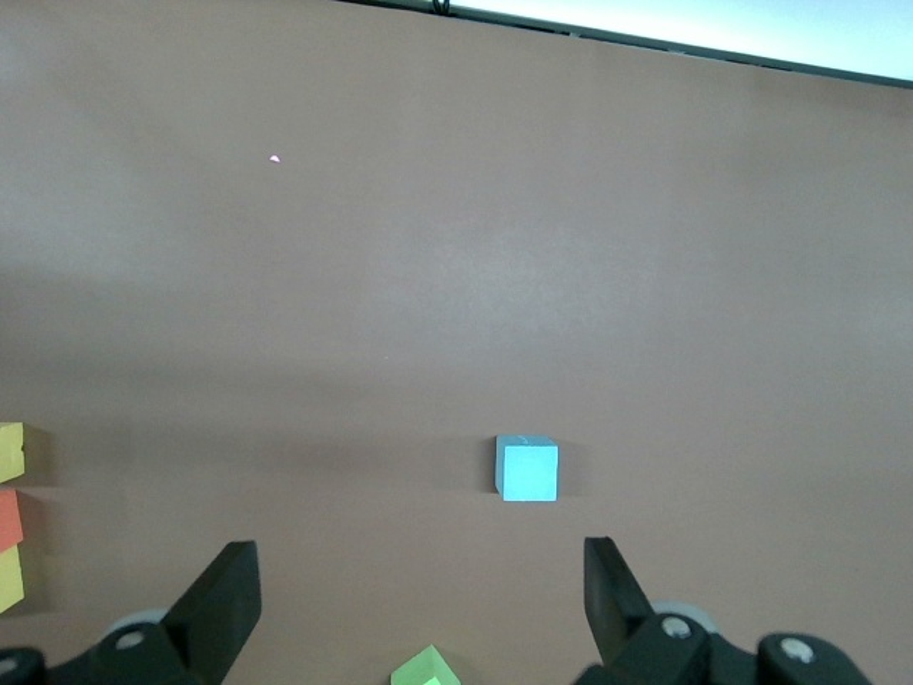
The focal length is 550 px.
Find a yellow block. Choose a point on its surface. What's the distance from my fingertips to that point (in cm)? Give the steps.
Where the fingertips would meet: at (423, 545), depth: about 16.4 cm
Yellow block: at (10, 431), depth: about 59.0 cm
Ahead = object depth - fingertip depth = 59.0 - 16.4 = 42.6 cm
Right of the fingertips: about -47.4 cm
Down from the fingertips: about 3.4 cm
Distance = sqrt(ahead^2 + right^2 + down^2) = sqrt(42.6^2 + (-47.4)^2 + 3.4^2) = 63.8 cm
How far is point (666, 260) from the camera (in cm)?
65.6
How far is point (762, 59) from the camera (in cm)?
65.3
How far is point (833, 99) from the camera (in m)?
0.661
